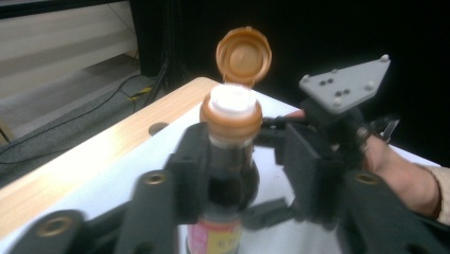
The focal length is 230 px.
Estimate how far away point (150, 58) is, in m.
1.644
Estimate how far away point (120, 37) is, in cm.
162.0
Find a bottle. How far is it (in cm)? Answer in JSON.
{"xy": [230, 110], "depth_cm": 13.5}
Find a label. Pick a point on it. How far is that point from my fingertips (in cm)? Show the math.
Where the fingertips would meet: at (246, 140), depth ≈ 11.2 cm
Label: at (212, 236), depth ≈ 20.5 cm
Forward = object depth - fingertip depth = 20.5 - 11.2 = 9.3 cm
Right of the fingertips ≈ -2.1 cm
Down from the fingertips ≈ 9.2 cm
Straight-line distance = √(forward² + right² + down²) = √(9.3² + (-2.1)² + 9.2²) = 13.2 cm
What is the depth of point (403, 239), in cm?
4.5
